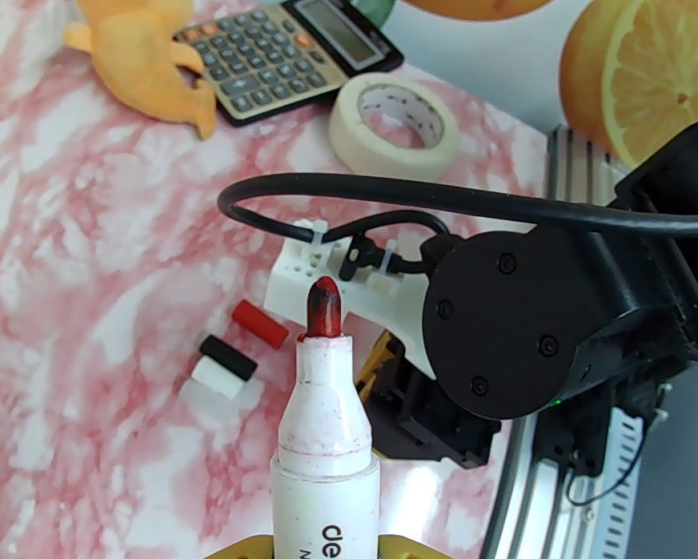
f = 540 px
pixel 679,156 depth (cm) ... 16.3
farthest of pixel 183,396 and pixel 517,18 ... pixel 517,18
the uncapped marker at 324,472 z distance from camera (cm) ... 6.3
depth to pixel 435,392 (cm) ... 25.0
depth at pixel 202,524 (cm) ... 29.0
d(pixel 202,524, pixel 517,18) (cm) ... 55.7
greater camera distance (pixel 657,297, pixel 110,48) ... pixel 110,48
